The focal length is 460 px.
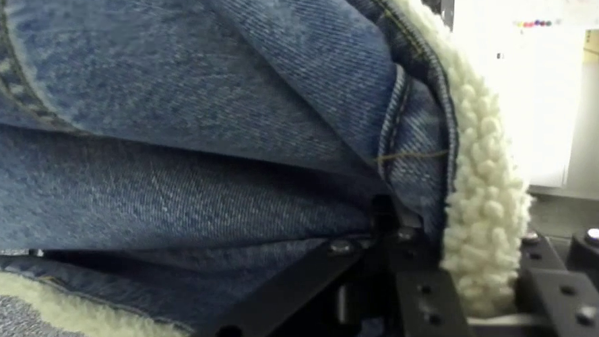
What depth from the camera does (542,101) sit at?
599.1 centimetres

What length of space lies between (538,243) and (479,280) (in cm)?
2.4

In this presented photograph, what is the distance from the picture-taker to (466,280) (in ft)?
0.36

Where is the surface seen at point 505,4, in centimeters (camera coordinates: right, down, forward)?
(113.7, -90.5, 244.8)

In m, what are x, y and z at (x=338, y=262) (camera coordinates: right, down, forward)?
(0.010, 0.024, 0.116)

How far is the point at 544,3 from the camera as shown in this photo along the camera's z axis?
2.38 metres

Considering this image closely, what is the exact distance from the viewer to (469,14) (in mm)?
2552

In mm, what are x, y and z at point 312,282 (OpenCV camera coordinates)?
(3, 27, 109)

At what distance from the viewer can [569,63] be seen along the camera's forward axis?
223.38 inches

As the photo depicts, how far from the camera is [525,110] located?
20.068 feet

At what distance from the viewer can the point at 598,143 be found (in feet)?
19.40

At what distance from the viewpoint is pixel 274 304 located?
0.10m

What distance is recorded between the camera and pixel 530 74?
5.91 metres
